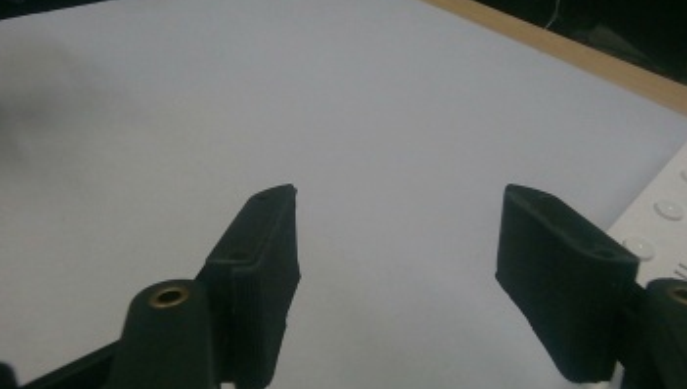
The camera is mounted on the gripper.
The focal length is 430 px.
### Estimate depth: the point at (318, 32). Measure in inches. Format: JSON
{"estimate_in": 18}

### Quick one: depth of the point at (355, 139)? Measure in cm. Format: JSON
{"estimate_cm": 33}

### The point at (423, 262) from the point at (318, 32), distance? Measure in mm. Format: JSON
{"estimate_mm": 307}

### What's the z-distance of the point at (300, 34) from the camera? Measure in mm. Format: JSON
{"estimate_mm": 452}

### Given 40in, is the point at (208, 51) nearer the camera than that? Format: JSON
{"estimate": true}

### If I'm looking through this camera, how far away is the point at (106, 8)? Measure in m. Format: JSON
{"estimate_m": 0.49}

